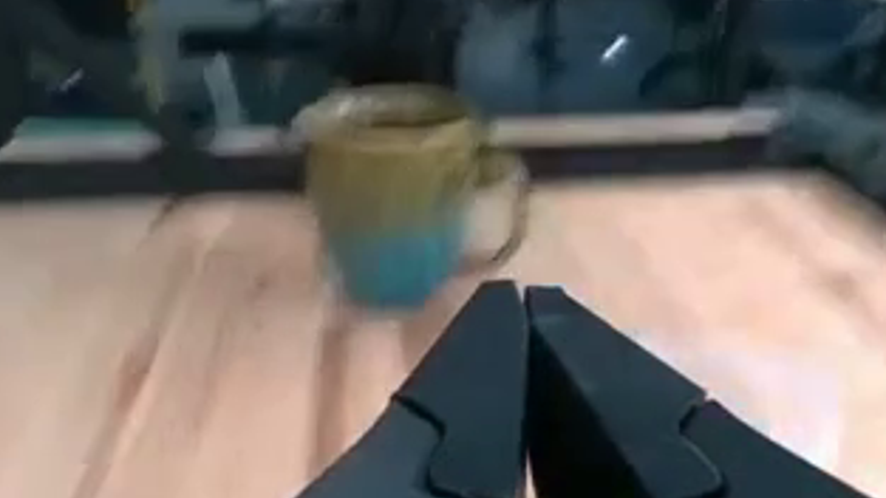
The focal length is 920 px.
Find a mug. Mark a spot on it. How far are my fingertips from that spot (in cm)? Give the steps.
Where the fingertips would meet: pixel (534, 319), depth ≈ 10.9 cm
Mug: pixel (403, 159), depth ≈ 49.6 cm
Forward = object depth − fingertip depth = 49.6 − 10.9 = 38.7 cm
Right of the fingertips ≈ -3.4 cm
Down from the fingertips ≈ -2.1 cm
Distance = √(forward² + right² + down²) = √(38.7² + (-3.4)² + (-2.1)²) = 38.9 cm
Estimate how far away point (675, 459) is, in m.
0.064
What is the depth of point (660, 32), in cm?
356.6
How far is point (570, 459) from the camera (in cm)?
7.9
